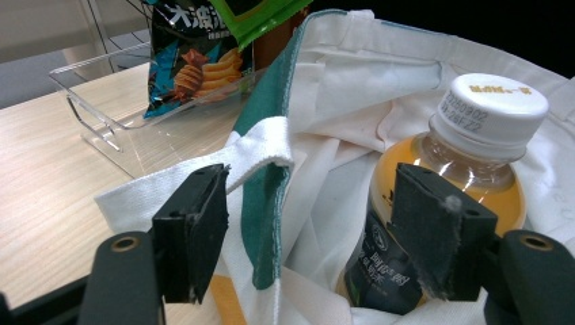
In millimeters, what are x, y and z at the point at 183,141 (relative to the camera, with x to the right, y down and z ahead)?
(-119, -24, 336)

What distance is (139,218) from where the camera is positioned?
0.119m

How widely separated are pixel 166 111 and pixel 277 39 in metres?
0.158

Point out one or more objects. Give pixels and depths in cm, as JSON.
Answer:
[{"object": "bottle", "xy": [384, 260], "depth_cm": 14.0}]

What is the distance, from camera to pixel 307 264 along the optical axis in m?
0.225

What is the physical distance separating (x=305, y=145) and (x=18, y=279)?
259 millimetres

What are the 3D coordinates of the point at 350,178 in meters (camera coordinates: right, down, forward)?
(0.064, 0.016, 0.302)

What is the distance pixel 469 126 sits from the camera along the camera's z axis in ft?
0.316

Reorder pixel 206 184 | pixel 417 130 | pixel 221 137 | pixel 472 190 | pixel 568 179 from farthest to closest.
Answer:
1. pixel 221 137
2. pixel 417 130
3. pixel 568 179
4. pixel 472 190
5. pixel 206 184

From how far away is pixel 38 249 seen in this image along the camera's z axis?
0.751ft

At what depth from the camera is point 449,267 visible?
6.9 cm

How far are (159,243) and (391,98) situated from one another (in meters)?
0.257

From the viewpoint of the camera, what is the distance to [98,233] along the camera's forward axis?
0.243 m

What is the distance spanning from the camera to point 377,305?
0.162 metres

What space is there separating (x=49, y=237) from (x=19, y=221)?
3.7 cm

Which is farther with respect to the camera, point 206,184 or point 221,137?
point 221,137

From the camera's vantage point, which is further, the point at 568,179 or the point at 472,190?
the point at 568,179

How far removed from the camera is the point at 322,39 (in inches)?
8.49
